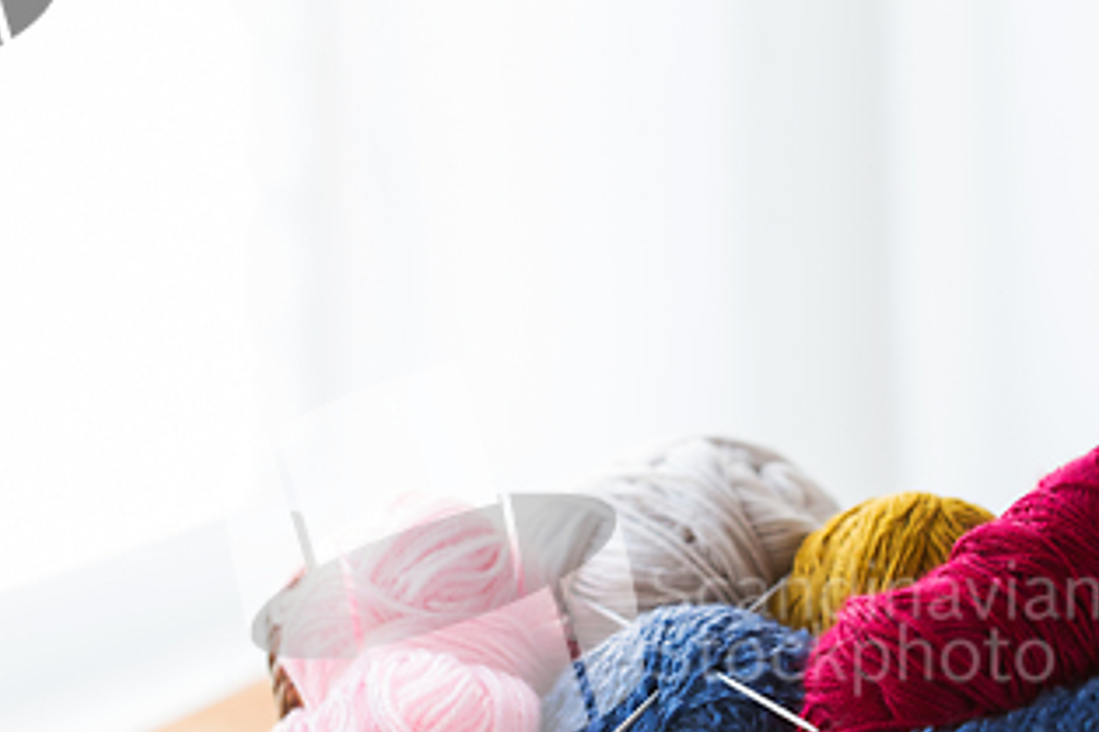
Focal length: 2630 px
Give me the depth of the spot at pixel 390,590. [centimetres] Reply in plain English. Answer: Looks like 98.3 centimeters.
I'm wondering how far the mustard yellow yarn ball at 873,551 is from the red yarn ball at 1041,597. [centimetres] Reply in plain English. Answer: That's roughly 12.2 centimeters.
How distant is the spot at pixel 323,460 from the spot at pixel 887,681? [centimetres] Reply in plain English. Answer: About 24.4 centimeters, straight-line.
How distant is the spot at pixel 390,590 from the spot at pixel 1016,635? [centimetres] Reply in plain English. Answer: ~23.8 centimeters
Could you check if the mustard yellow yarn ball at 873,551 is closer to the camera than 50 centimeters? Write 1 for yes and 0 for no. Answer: 0
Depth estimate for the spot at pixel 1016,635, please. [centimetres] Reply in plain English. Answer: 90.3 centimeters, roughly.
